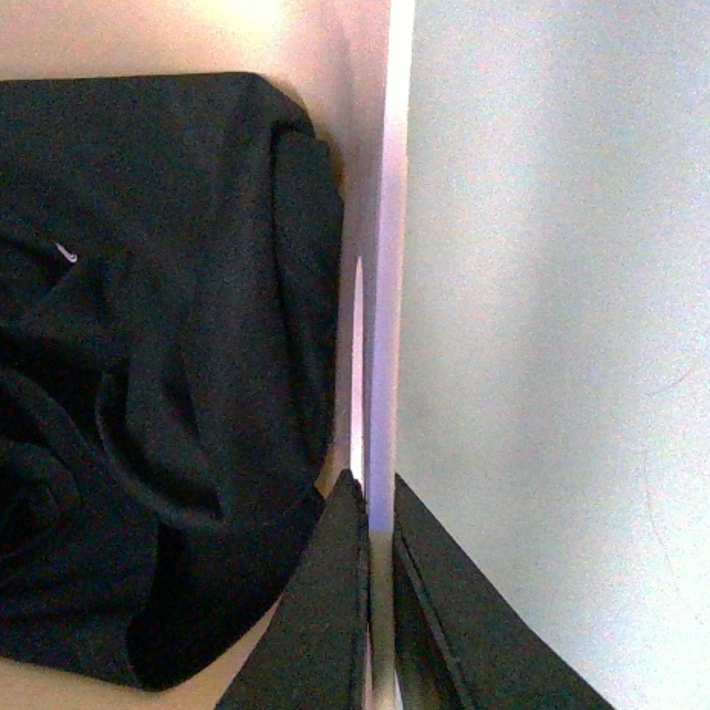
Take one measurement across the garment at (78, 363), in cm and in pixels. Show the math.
Actual size ≈ 23.6 cm
Opposite edges: (78, 80), (78, 670)
Apparent size = 670 - 80 = 590 px
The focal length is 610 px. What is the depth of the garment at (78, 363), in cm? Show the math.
Depth = focal length * actual size / apparent size = 610 * 23.6 / 590 = 24.4 cm
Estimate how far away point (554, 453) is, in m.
0.305
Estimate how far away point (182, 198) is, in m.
0.221
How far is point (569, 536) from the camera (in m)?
0.302
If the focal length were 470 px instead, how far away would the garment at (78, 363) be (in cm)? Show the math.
Depth = focal length * actual size / apparent size = 470 * 23.6 / 590 = 18.8 cm
